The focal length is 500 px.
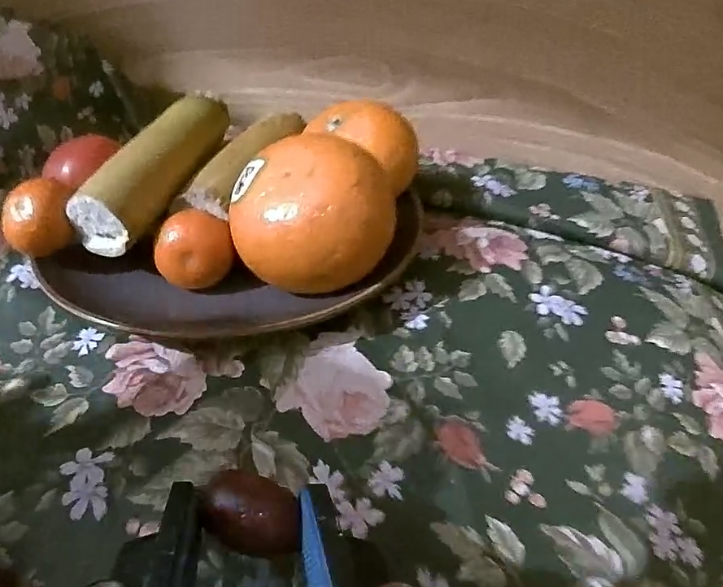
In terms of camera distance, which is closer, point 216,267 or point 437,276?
point 216,267

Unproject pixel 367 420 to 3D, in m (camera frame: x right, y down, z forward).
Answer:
(0.003, 0.043, 0.168)

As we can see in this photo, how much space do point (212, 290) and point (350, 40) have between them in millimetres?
210

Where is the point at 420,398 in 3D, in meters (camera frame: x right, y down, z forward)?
(0.022, 0.037, 0.178)

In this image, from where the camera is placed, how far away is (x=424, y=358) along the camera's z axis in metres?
0.19

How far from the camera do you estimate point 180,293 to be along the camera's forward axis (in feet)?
0.67

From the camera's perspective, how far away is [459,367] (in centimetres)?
19.2

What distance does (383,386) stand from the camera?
0.594ft

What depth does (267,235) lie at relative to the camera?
0.589 feet

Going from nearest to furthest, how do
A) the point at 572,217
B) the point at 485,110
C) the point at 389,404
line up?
the point at 389,404 < the point at 572,217 < the point at 485,110

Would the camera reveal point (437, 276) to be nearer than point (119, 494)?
No

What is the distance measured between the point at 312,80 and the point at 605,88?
0.20 m

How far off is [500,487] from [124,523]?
120 mm

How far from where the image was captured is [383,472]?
152 mm

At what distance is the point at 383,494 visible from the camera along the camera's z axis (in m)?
0.14

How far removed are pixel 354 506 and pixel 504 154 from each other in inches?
10.95

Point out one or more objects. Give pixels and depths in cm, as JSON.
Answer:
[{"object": "dark plum", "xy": [249, 511], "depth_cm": 10.6}]

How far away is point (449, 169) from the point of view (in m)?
0.32
